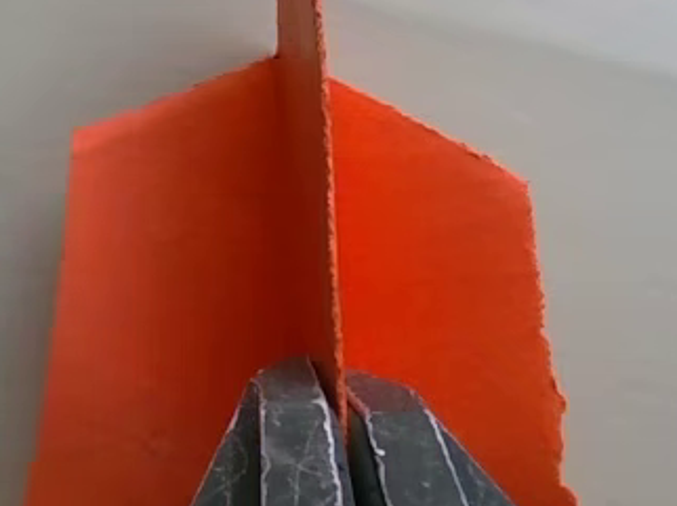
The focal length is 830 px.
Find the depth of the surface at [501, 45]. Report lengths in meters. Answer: 0.174 m
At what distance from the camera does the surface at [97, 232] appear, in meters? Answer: 0.113 m
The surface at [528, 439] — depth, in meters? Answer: 0.111 m
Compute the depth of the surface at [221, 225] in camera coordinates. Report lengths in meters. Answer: 0.118 m
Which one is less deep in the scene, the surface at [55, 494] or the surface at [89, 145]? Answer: The surface at [55, 494]
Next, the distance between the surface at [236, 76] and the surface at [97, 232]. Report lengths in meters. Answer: 0.032 m
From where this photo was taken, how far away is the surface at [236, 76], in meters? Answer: 0.124 m
